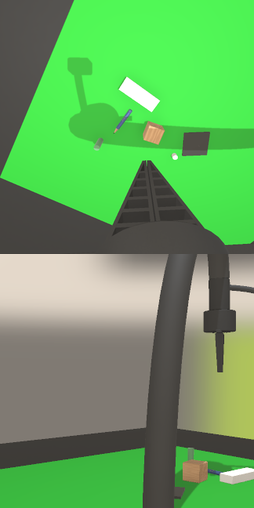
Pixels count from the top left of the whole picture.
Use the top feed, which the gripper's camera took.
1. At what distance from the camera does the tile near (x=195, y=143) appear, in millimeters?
439 millimeters.
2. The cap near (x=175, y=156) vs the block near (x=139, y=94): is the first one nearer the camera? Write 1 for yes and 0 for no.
0
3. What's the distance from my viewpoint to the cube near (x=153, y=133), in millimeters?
393 millimeters.
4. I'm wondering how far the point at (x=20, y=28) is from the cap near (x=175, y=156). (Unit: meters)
1.197 meters.
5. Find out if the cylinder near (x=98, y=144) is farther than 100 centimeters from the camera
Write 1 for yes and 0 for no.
0
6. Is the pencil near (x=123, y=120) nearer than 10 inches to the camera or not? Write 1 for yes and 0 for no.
0
